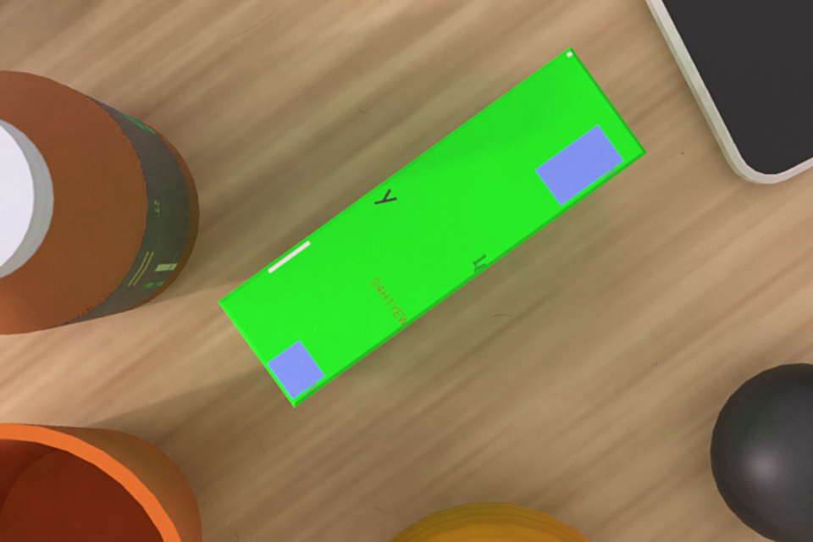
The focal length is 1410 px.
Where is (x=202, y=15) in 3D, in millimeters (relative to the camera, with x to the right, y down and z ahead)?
(-50, -63, 347)

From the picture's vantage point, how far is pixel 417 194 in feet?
0.908

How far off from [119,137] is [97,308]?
1.47 inches

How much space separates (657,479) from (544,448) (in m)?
0.029

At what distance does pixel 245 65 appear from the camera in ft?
1.140

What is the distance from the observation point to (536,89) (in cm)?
27.6

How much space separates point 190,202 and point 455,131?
8.4cm

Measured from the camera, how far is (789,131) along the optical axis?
0.339 meters

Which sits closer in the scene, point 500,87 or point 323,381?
point 323,381

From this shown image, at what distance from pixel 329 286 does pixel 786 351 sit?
131 mm

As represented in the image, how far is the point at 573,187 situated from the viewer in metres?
0.277

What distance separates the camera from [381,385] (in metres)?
0.348

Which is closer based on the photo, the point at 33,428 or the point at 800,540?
the point at 33,428

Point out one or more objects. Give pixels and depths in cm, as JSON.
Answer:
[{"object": "box", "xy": [433, 227], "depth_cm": 27.7}]

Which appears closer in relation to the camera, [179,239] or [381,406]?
[179,239]

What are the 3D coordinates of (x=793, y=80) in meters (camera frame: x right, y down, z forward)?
(0.093, -0.046, 0.339)

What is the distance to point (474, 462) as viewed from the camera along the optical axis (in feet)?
1.144

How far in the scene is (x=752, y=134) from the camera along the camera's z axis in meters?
0.339
